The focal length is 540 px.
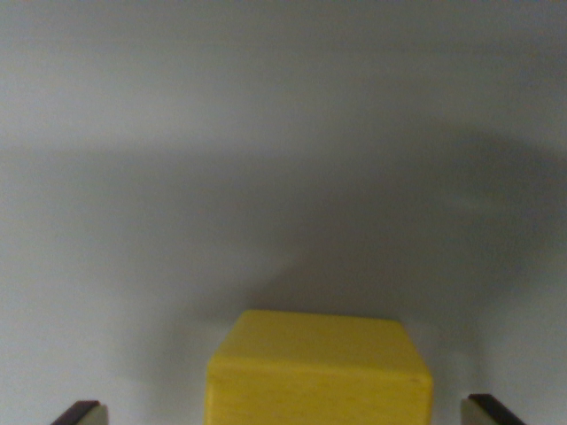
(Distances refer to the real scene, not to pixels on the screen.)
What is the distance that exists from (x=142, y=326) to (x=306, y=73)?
0.08 m

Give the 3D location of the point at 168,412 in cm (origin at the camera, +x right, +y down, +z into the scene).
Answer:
(-3.3, 5.4, 15.1)

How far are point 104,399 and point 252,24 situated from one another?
0.359ft

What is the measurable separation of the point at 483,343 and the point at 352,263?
0.133ft

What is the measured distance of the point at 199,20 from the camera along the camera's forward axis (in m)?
0.14

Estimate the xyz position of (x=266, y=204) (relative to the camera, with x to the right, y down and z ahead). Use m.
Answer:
(-0.006, -0.004, 0.144)

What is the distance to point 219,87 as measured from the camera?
14.1 centimetres

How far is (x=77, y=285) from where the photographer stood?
14.9 centimetres

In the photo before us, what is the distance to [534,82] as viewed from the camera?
0.14 meters

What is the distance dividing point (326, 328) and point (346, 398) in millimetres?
28

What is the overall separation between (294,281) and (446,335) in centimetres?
4.3

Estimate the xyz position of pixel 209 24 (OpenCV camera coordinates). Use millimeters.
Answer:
(-20, -50, 139)

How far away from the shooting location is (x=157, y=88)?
14.2 cm

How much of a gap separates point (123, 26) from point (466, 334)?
120 millimetres

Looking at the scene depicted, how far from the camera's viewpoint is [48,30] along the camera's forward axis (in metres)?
0.14

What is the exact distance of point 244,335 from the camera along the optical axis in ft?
0.40

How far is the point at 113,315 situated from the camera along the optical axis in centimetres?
14.9

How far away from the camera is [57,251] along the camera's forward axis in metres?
0.15
